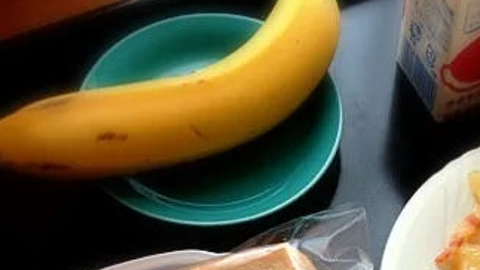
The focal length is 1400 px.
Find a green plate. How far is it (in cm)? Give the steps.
Location: (237, 166)
Edge pixels: (124, 39), (293, 199)
Size in pixels = √((293 - 124)² + (199 - 39)²) = 233 px
Actual size ≈ 10.4 cm
Depth = focal length × actual size / size in pixels = 1400 × 10.4 / 233 = 62.5 cm
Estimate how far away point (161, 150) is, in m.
0.594
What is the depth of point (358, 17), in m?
0.687
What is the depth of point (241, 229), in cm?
60.5
